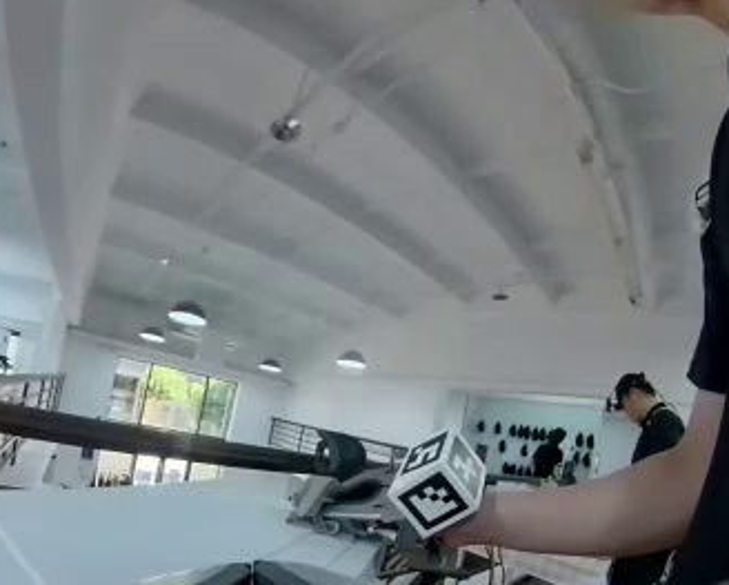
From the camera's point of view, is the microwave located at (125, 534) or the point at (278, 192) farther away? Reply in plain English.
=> It's the point at (278, 192).
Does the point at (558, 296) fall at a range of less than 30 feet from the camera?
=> yes
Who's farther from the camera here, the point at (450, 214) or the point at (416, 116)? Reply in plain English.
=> The point at (450, 214) sits farther back.
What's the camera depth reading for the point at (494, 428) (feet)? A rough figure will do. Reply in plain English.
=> Roughly 19 feet from the viewpoint.
